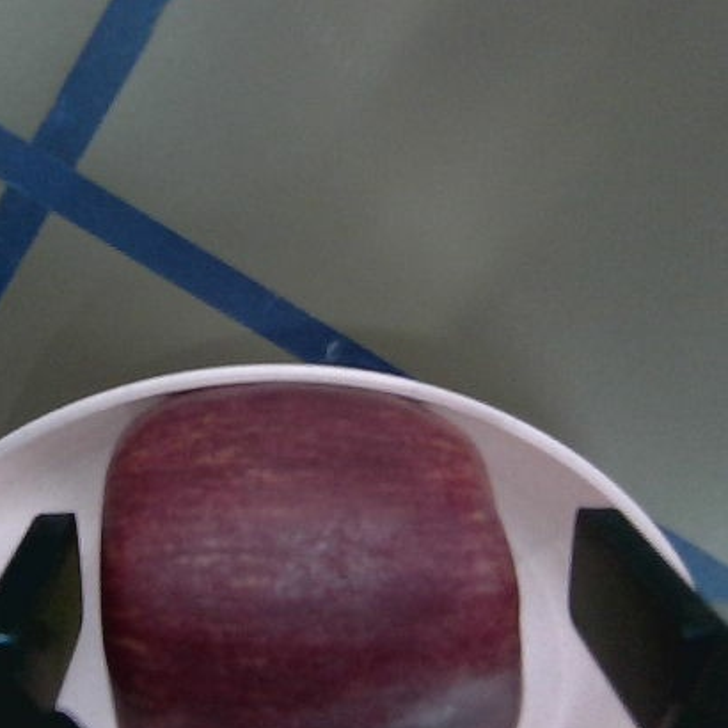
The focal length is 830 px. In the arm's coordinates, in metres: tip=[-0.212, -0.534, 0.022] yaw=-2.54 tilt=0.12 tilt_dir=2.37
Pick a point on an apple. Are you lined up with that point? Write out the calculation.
Apple: at (311, 581)
Going straight down, the gripper lands at: (322, 537)
Offset right in the picture ≈ -0.004 m
Offset up in the picture ≈ 0.016 m (measured parallel to the ground, though from here the point appears below the landing spot)
Picture right, in the arm's axes = (cos(yaw), sin(yaw)) = (cos(-2.54), sin(-2.54)) = (-0.824, -0.566)
Picture up, in the arm's axes = (-sin(yaw), cos(yaw)) = (0.566, -0.824)
Move = offset right × picture right + offset up × picture up = -0.004 × (-0.824, -0.566) + 0.016 × (0.566, -0.824) = (0.012, -0.011) m
New position = tip + move = (-0.212, -0.534) + (0.012, -0.011) = (-0.200, -0.545) m
Length of the move = √(0.012² + (-0.011)²) = 0.016 m
Lined up (within 0.02 m)? 0.016 < 0.02, so yes
